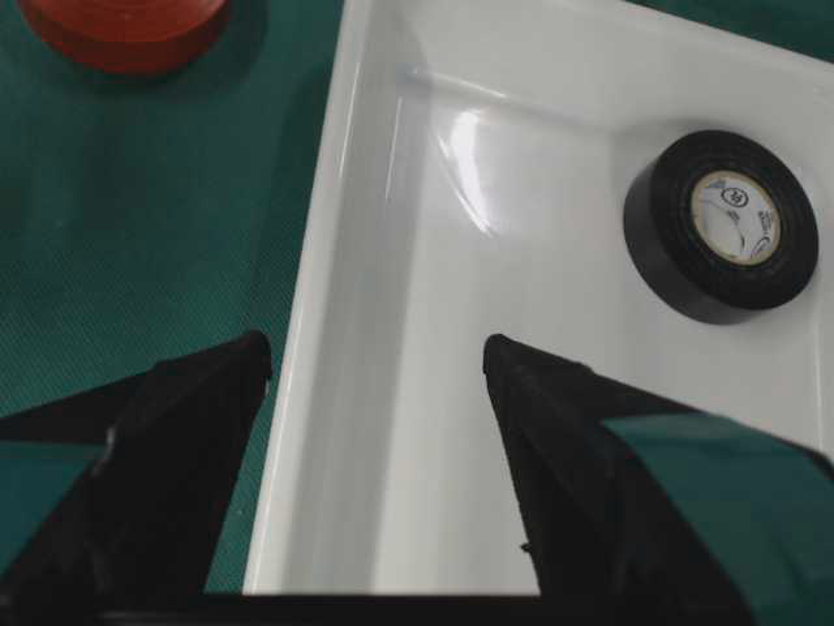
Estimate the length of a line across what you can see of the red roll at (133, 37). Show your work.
Real size ≈ 5.7 cm
Opposite edges: (41, 37), (216, 37)
Size in the image = 216 - 41 = 175 px
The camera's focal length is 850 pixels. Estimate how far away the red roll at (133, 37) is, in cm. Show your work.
Depth = focal length * real size / size in the image = 850 * 5.7 / 175 = 27.7 cm
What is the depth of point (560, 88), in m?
0.316
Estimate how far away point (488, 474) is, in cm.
27.5
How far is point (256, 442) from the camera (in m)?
0.261
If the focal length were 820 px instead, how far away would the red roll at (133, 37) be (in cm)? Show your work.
Depth = focal length * real size / size in the image = 820 * 5.7 / 175 = 26.7 cm
